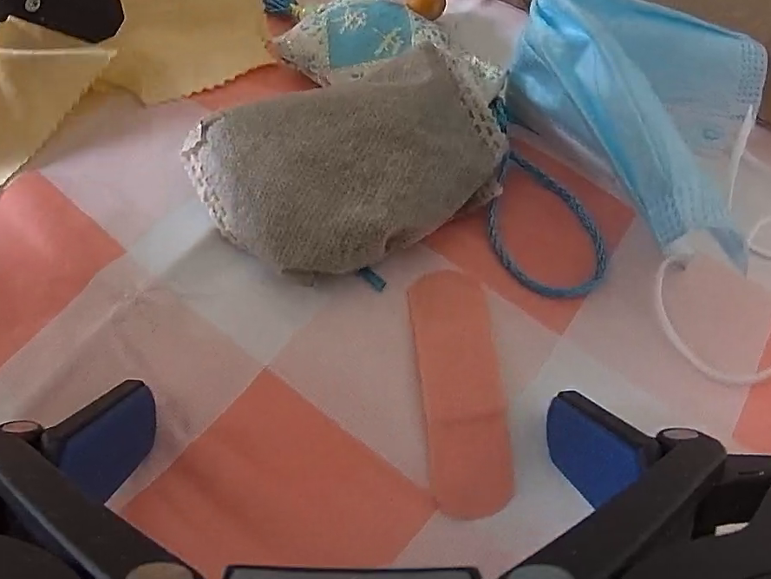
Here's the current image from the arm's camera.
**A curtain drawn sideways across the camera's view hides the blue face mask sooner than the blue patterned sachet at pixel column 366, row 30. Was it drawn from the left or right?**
right

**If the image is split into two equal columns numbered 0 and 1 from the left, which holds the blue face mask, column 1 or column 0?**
column 1

